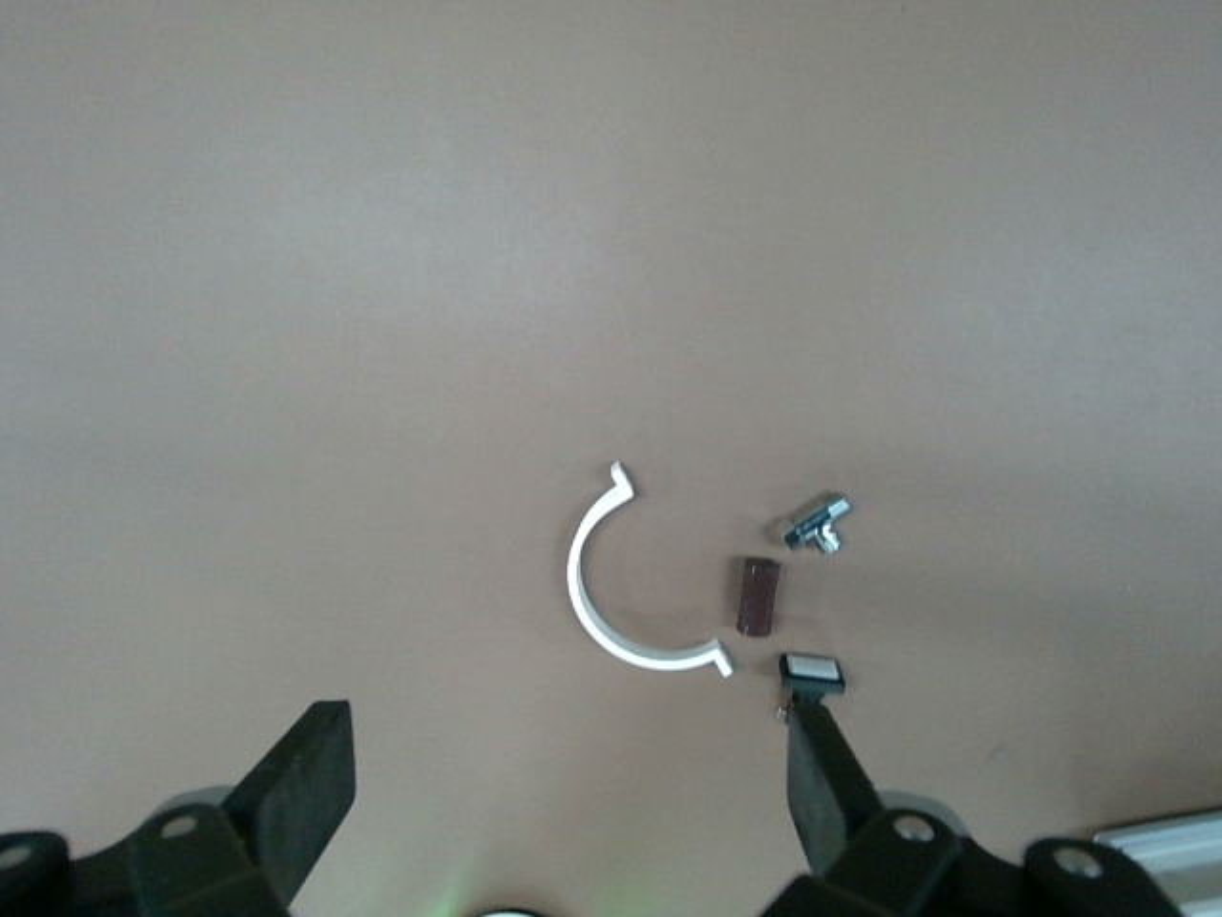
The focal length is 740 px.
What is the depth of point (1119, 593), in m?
0.604
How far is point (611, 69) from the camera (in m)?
0.563
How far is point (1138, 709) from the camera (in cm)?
62.0
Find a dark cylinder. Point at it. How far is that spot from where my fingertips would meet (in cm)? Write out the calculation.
Where the fingertips would meet: pixel (570, 746), depth ~ 16.4 cm
Dark cylinder: pixel (760, 572), depth ~ 59.9 cm
Forward = object depth - fingertip depth = 59.9 - 16.4 = 43.5 cm
Right of the fingertips ~ 12.6 cm
Down from the fingertips ~ 2.3 cm
Straight-line distance = sqrt(forward**2 + right**2 + down**2) = sqrt(43.5**2 + 12.6**2 + 2.3**2) = 45.3 cm
